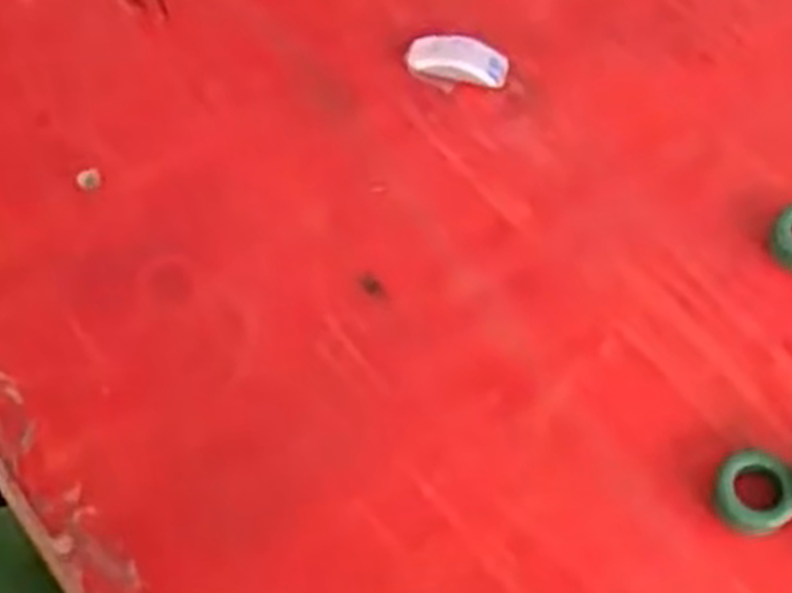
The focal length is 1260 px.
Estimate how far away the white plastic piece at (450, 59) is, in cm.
57.0
